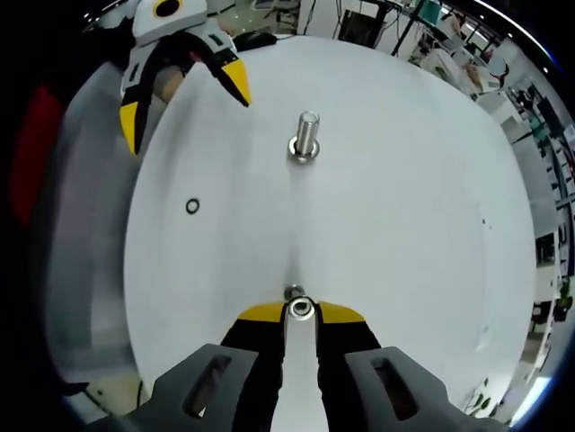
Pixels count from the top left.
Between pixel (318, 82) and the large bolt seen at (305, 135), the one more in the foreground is the large bolt seen at (305, 135).
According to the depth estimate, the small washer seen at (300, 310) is 124 millimetres from the camera.
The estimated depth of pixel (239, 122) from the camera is 230 millimetres.
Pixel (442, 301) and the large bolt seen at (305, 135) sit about 283 millimetres from each other.
